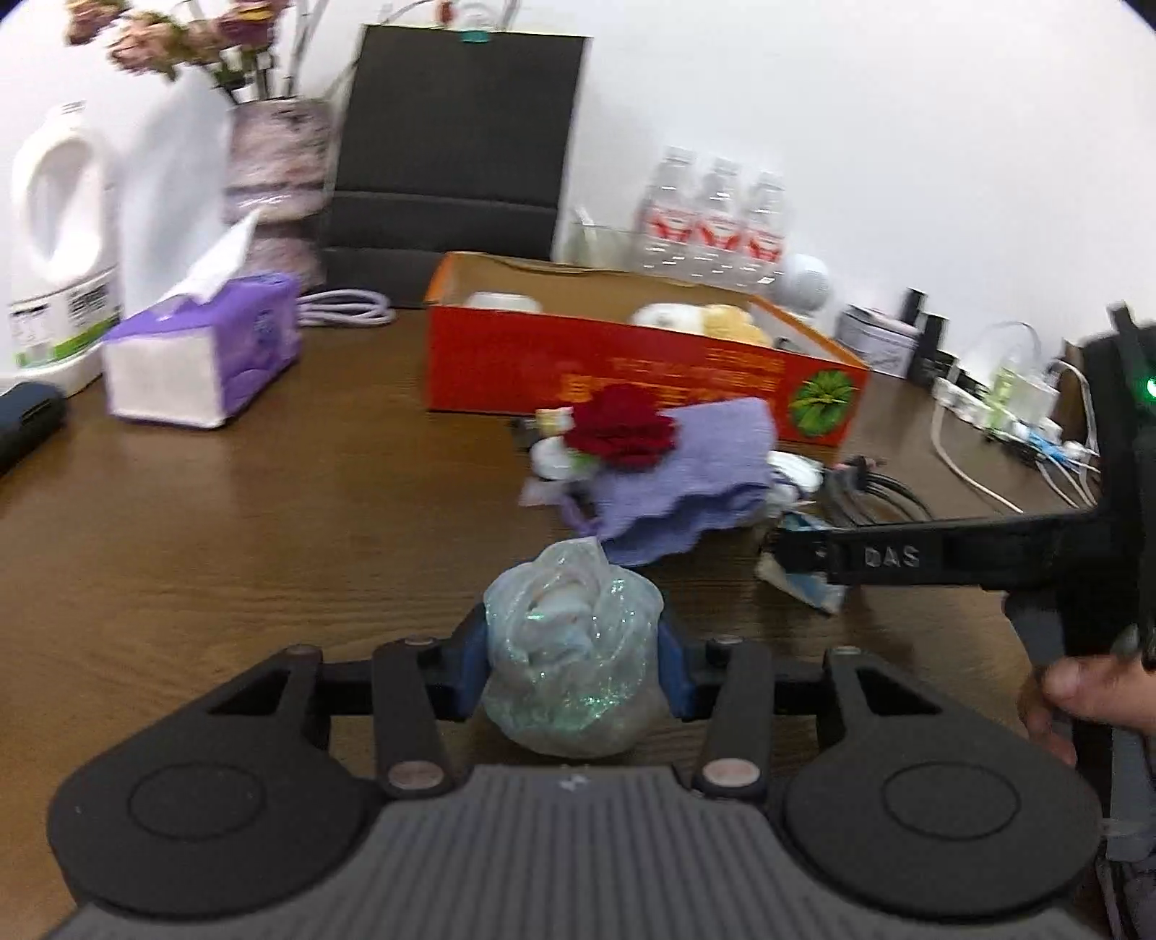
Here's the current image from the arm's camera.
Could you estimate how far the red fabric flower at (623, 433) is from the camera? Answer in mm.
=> 268
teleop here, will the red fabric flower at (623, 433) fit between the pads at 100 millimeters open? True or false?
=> true
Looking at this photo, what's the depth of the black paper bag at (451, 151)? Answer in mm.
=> 462
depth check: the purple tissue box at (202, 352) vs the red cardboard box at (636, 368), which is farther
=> red cardboard box
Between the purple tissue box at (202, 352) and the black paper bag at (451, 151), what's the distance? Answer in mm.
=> 351
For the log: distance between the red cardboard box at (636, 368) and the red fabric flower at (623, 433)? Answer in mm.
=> 83
